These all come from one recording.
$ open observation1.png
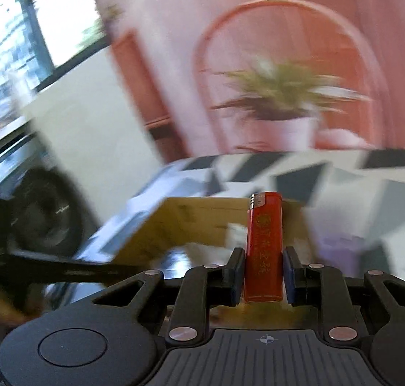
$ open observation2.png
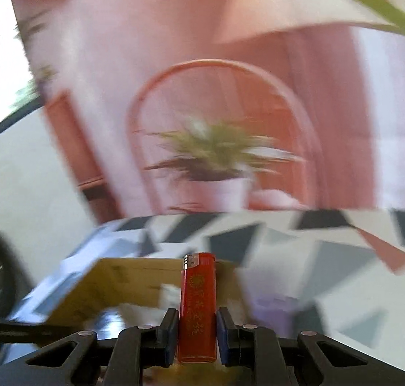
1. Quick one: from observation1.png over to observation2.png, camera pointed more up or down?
up
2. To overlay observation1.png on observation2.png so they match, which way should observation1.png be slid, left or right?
left
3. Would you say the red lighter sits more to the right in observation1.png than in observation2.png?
yes
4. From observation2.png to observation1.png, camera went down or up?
down
